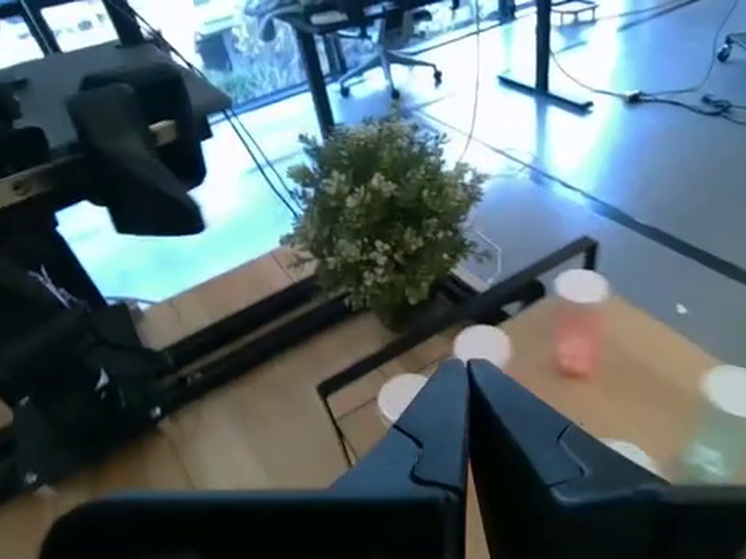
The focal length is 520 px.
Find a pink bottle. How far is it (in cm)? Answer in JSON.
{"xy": [582, 287], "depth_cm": 26.6}
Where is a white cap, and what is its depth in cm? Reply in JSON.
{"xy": [482, 340], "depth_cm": 24.7}
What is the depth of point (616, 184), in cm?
225.8
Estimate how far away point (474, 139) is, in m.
2.722
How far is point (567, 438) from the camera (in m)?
0.070
